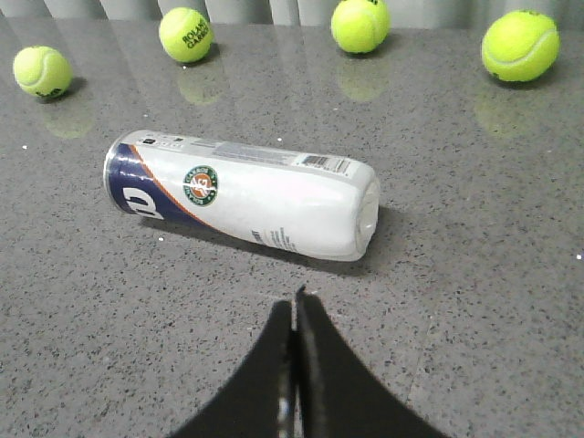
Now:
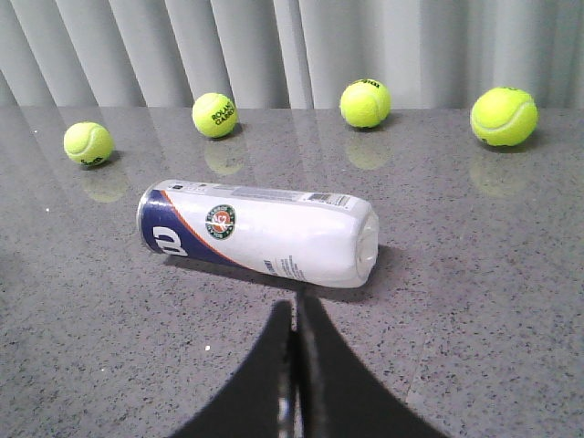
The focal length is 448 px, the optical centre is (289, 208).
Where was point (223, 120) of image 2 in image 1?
[196, 43]
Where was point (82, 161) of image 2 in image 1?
[38, 94]
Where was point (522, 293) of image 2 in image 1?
[534, 268]
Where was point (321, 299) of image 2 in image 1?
[315, 273]
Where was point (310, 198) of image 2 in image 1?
[304, 162]
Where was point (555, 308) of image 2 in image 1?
[570, 288]
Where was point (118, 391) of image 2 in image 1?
[96, 382]
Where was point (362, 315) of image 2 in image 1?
[360, 293]
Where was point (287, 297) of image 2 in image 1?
[278, 270]
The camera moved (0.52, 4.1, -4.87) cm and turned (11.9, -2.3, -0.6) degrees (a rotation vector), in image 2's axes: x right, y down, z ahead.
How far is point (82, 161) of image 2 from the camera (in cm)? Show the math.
Same point in image 1: (38, 94)
Lens distortion: small
With the camera's turn undone = (38, 94) rotated by (-11.9, 2.3, 0.6) degrees = (69, 188)
Shift in y = 188 - 161 = 27 px
Pixels from centre = 188 - 208 = -20 px
Depth = (focal length · move down - pixels from centre · move ahead) / shift = (448 · 4.1 - (-20) · (-4.87)) / 27 = (1836.8 - 97.4) / 27 = 1739.4 / 27 = 64.4 cm
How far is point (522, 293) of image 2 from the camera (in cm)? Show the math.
Same point in image 1: (534, 268)
Lens distortion: small
With the camera's turn undone = (534, 268) rotated by (-11.9, 2.3, 0.6) degrees = (571, 373)
Shift in y = 373 - 293 = 80 px
Pixels from centre = 373 - 208 = 165 px
Depth = (focal length · move down - pixels from centre · move ahead) / shift = (448 · 4.1 - 165 · (-4.87)) / 80 = (1836.8 - (-803.55)) / 80 = 2640.35 / 80 = 33.0 cm
